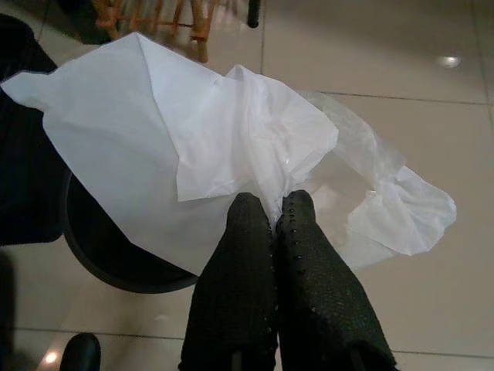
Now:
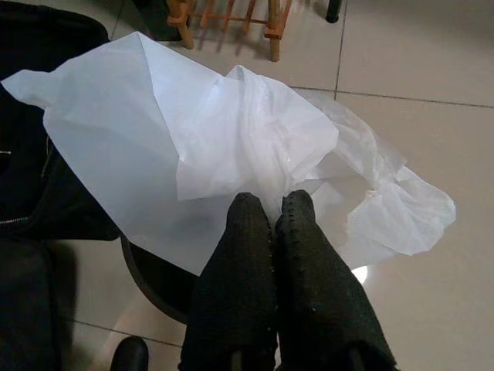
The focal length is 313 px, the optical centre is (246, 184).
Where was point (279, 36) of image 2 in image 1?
[204, 39]
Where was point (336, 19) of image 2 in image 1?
[257, 24]
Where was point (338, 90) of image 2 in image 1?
hidden
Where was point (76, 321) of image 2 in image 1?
[16, 329]
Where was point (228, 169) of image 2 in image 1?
moved
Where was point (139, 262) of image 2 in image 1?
[82, 244]
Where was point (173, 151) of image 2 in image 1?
moved
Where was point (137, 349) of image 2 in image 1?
[86, 344]
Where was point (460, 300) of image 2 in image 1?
hidden
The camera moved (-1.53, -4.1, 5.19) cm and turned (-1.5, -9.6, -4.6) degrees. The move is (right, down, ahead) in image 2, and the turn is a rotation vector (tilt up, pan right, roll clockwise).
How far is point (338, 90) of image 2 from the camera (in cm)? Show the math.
In image 1: hidden, so can't triangulate
Depth by eye: about 62.1 cm
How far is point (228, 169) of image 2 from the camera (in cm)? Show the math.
In image 1: it moved, so can't triangulate
Depth by eye: about 11.1 cm
